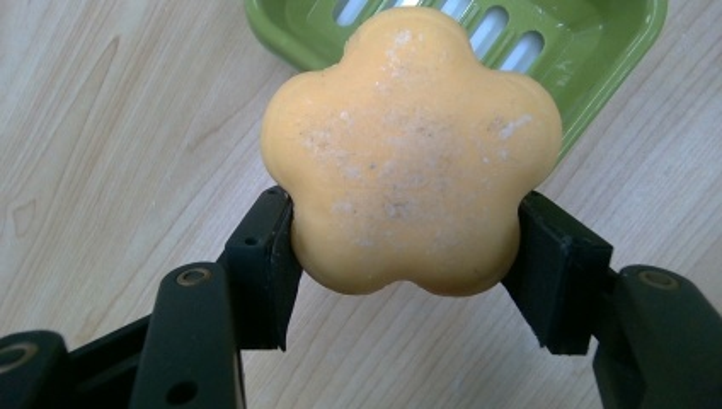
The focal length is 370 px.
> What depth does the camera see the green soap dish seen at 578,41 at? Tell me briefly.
Roughly 13.8 cm from the viewpoint.
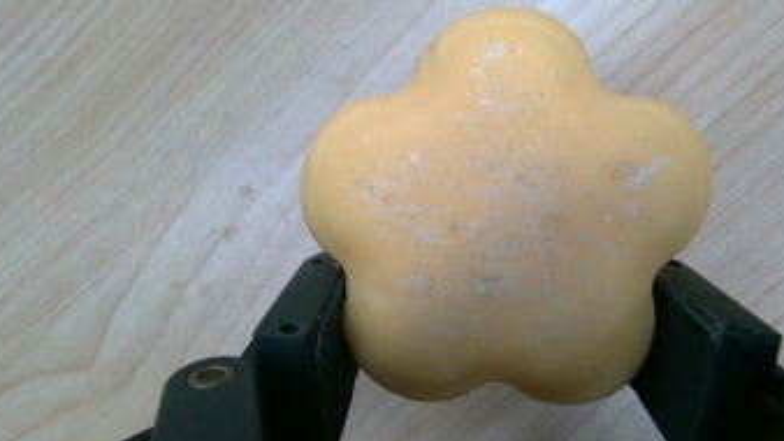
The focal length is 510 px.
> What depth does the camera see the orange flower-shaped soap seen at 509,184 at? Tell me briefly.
Roughly 6.3 cm from the viewpoint.
